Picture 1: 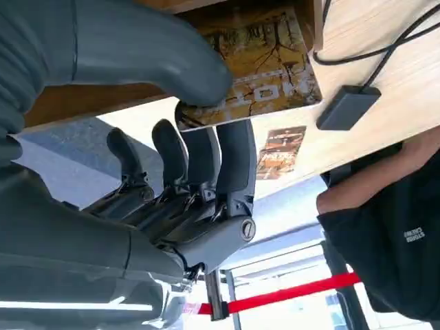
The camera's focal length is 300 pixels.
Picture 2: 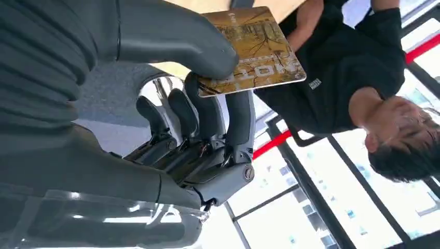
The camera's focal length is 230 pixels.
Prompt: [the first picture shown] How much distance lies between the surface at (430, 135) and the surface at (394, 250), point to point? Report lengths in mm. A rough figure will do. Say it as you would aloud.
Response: Two hundred forty-nine millimetres

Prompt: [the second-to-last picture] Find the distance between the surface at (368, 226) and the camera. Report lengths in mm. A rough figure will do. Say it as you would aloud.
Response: Six hundred sixty-four millimetres

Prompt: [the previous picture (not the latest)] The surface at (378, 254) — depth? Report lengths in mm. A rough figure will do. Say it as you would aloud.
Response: Six hundred fifty millimetres

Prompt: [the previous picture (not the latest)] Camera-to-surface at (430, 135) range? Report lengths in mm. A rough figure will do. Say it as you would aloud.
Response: Six hundred ten millimetres

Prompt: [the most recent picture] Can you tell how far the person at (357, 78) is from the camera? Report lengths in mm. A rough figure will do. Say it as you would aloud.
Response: Six hundred eighty-three millimetres

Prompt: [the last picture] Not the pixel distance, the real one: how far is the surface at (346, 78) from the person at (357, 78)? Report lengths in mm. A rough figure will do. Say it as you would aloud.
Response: Thirty millimetres

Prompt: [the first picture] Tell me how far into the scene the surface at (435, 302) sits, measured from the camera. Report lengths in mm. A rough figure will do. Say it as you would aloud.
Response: Five hundred ninety-two millimetres

